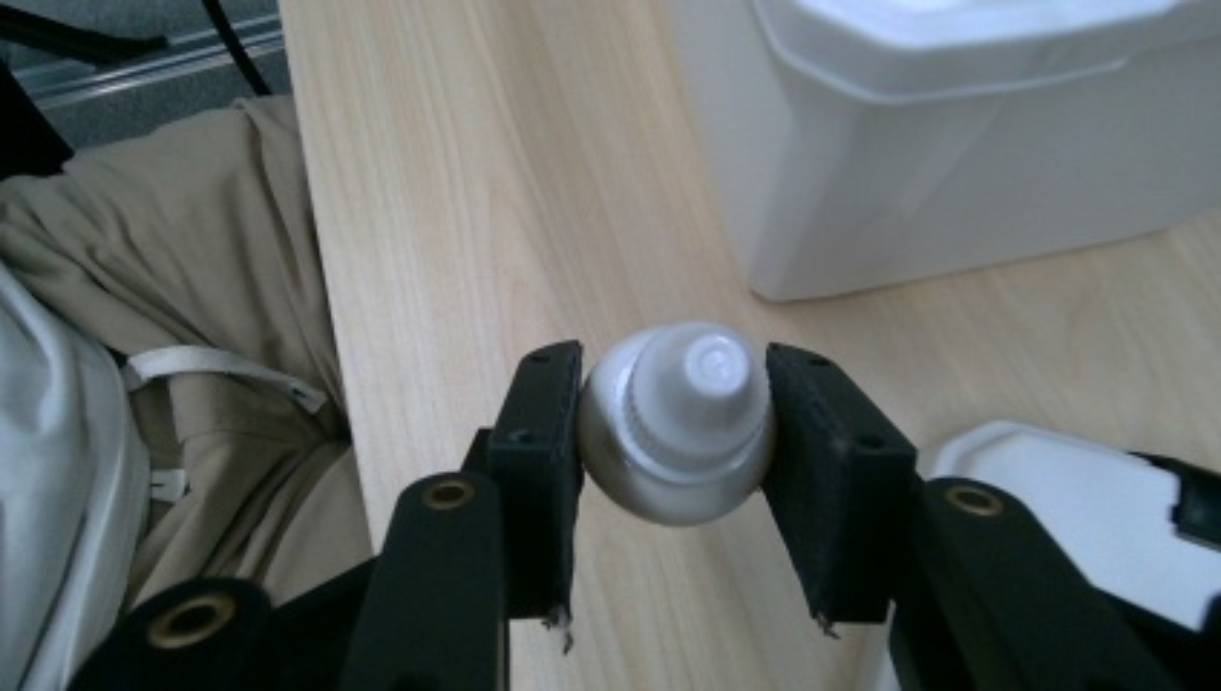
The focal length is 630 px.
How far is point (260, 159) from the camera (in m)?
0.344
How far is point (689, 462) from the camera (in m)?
0.085
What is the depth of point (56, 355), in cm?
28.2
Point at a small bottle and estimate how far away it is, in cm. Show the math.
Pixel: (675, 427)
Edges: (676, 326), (676, 525)
Size in the image = 525 - 326 = 199 px
Actual size ≈ 2.8 cm
Depth = focal length × actual size / size in the image = 630 × 2.8 / 199 = 8.9 cm
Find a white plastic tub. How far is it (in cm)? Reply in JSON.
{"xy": [943, 136], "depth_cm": 12.5}
